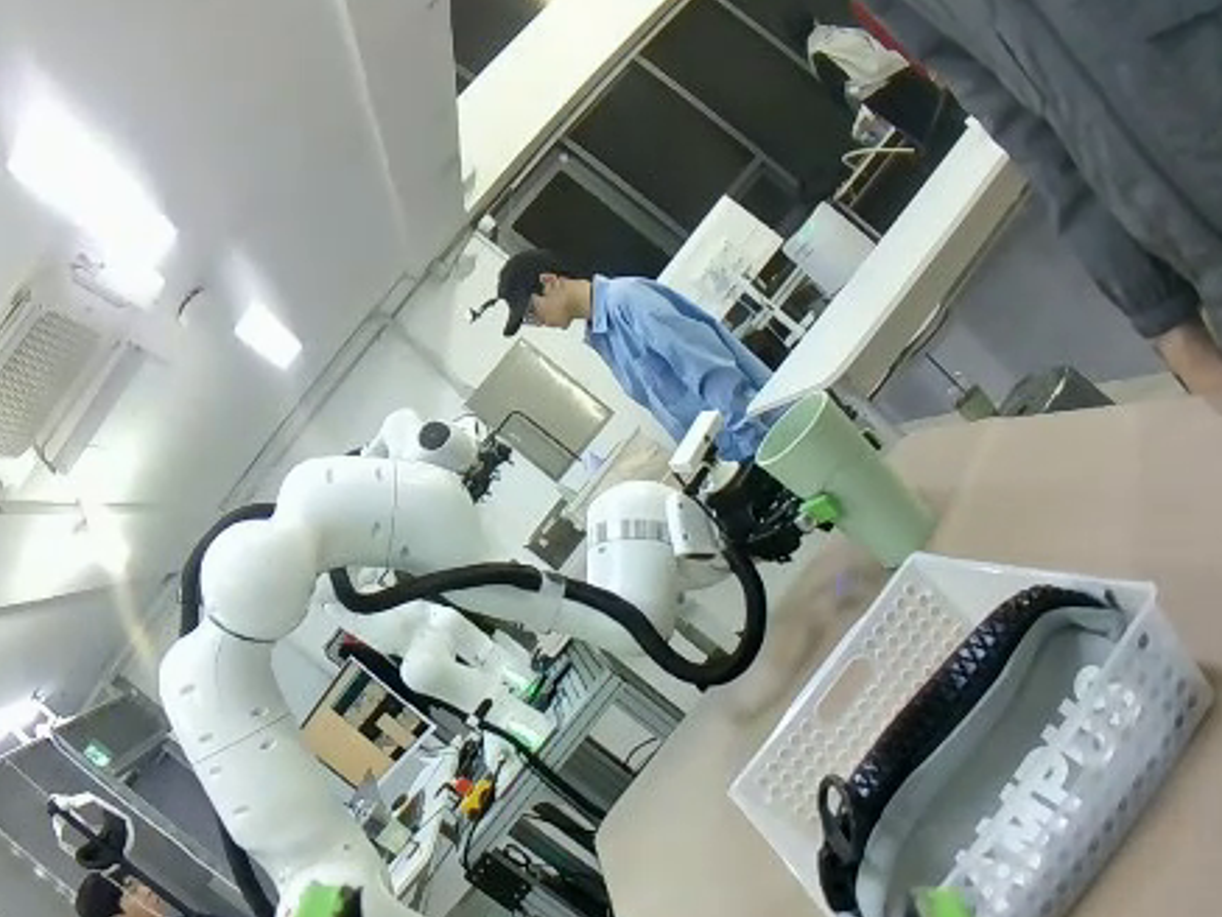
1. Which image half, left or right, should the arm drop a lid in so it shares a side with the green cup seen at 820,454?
right
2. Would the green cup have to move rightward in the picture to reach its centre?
no
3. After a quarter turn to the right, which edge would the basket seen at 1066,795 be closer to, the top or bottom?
bottom
